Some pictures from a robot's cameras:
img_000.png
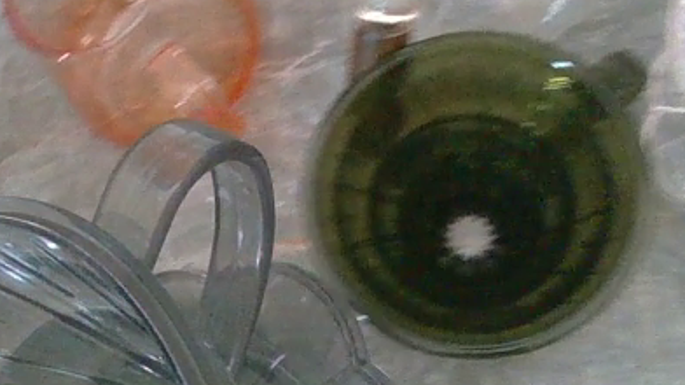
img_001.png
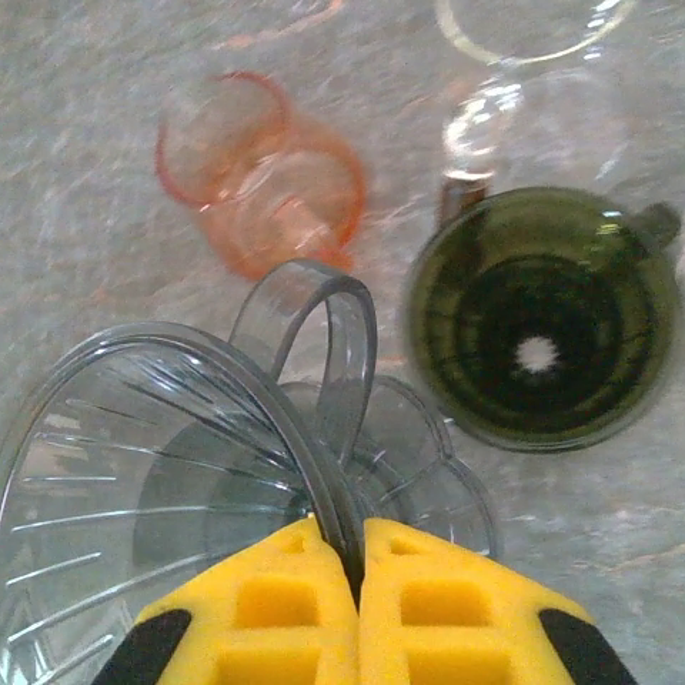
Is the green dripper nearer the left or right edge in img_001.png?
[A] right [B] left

[A]

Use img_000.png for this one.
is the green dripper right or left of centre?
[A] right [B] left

[A]

